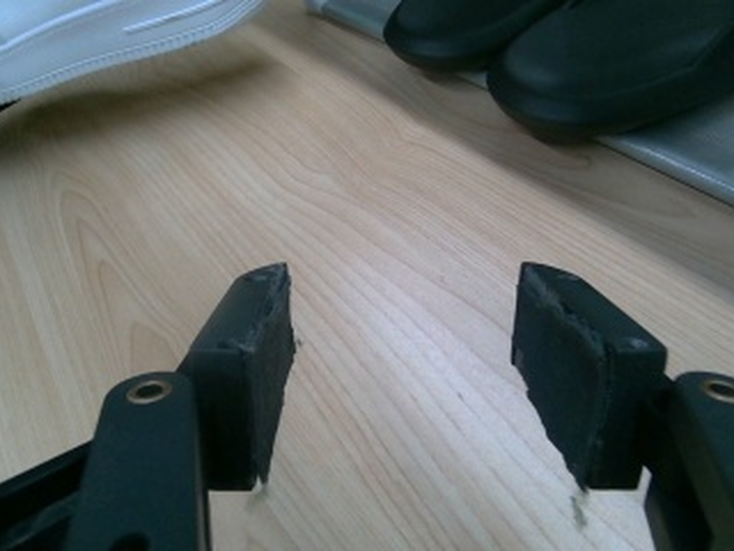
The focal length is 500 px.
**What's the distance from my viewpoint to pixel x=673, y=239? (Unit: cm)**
21.0 cm

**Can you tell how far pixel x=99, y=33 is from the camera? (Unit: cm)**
28.9 cm

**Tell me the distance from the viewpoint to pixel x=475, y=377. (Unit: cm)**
19.7 cm

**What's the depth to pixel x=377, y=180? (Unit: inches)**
10.8 in

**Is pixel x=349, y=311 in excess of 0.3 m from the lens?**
No

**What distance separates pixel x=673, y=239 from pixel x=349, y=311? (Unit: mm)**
142 mm

